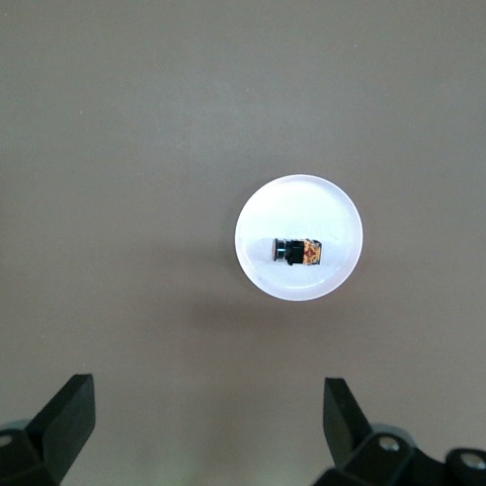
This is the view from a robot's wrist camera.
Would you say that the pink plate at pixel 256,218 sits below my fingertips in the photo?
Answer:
No.
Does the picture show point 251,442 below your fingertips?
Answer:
Yes.
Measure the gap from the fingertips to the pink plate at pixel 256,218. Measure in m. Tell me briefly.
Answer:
Around 0.432 m to the pink plate at pixel 256,218.
